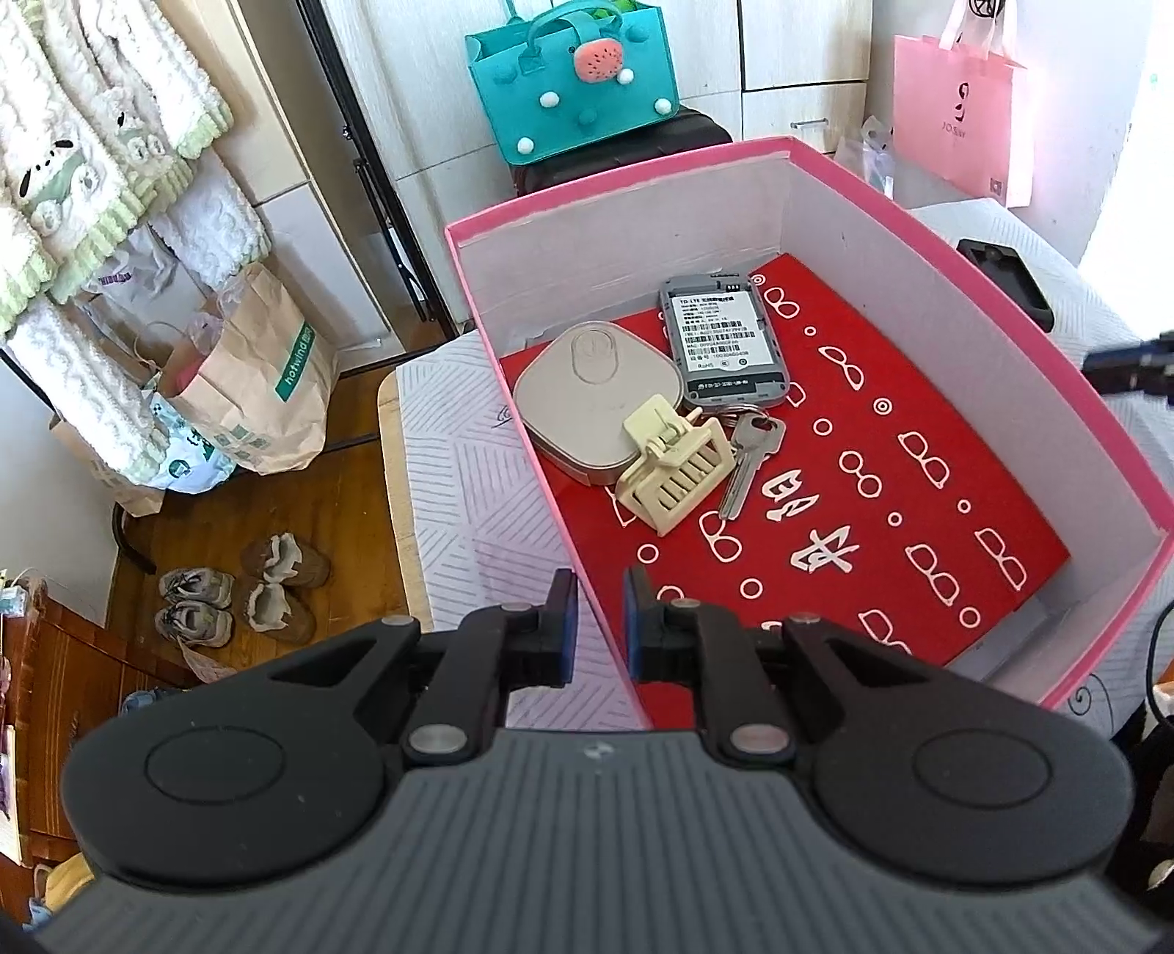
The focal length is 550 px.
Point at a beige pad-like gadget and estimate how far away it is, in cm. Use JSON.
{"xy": [594, 400], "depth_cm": 26.4}
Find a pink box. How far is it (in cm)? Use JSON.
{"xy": [990, 309], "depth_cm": 18.4}
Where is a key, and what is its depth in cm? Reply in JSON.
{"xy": [745, 461], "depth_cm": 25.8}
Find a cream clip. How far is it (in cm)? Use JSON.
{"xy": [676, 470], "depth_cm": 23.7}
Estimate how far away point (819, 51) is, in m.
0.855
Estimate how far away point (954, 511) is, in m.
0.212
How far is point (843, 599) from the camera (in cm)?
20.9
